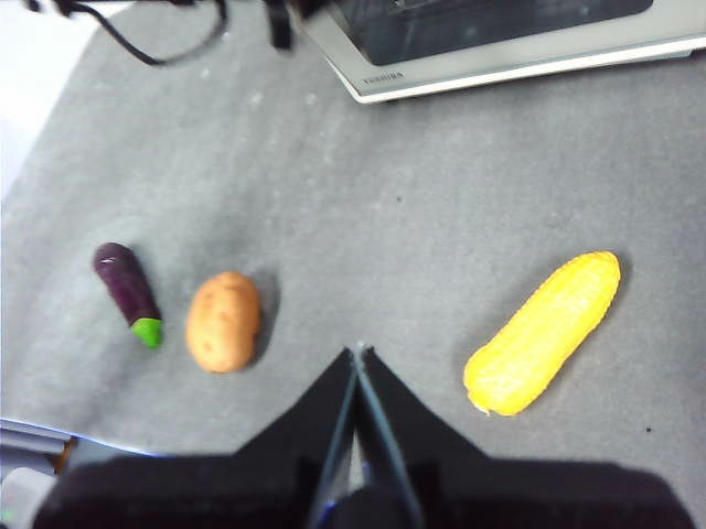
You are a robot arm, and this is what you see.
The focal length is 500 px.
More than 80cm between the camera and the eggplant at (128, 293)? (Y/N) N
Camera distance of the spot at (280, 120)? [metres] 0.597
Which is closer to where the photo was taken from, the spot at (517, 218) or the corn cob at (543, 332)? corn cob at (543, 332)
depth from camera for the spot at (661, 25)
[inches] 13.9
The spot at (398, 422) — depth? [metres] 0.090
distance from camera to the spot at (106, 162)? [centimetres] 74.8
